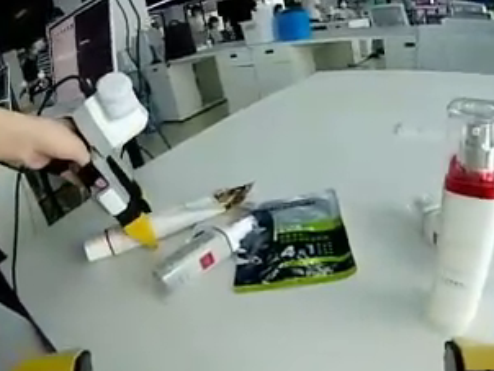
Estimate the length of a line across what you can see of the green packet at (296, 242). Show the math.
Actual span ≈ 11.7 cm
Edge pixels: (235, 255), (346, 232)
Apparent span = √((346 − 235)² + (255 − 232)²) = 113 px
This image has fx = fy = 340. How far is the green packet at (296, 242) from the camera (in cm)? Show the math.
Distance from the camera = focal length × actual span / apparent span = 340 × 11.7 / 113 = 35.2 cm
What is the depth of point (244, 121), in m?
0.786
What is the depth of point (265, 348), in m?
0.248
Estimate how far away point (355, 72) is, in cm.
107.9
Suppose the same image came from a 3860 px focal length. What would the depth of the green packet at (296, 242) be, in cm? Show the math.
Distance from the camera = focal length × actual span / apparent span = 3860 × 11.7 / 113 = 399.7 cm
